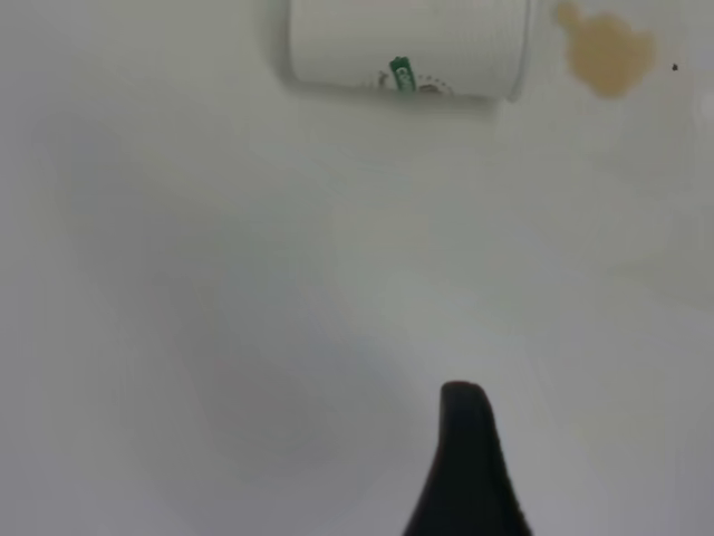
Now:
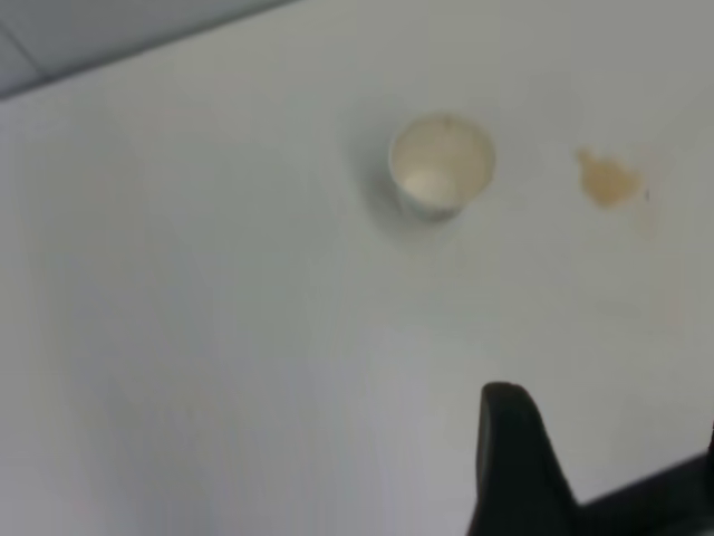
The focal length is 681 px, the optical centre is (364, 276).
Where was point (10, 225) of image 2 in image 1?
out of view
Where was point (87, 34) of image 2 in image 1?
out of view
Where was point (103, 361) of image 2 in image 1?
out of view
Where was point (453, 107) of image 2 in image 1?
out of view
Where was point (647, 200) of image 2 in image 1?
[672, 74]
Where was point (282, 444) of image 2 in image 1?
out of view
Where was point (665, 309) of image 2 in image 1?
out of view
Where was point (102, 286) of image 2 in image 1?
out of view
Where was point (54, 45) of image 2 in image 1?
out of view
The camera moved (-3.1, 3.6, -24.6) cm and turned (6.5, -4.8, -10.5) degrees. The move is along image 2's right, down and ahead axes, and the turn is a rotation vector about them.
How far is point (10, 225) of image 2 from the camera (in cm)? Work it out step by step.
In image 1: out of view, so can't triangulate
Depth by eye ≈ 65.4 cm
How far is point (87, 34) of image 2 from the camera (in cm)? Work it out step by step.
In image 1: out of view, so can't triangulate
Depth by eye ≈ 66.9 cm
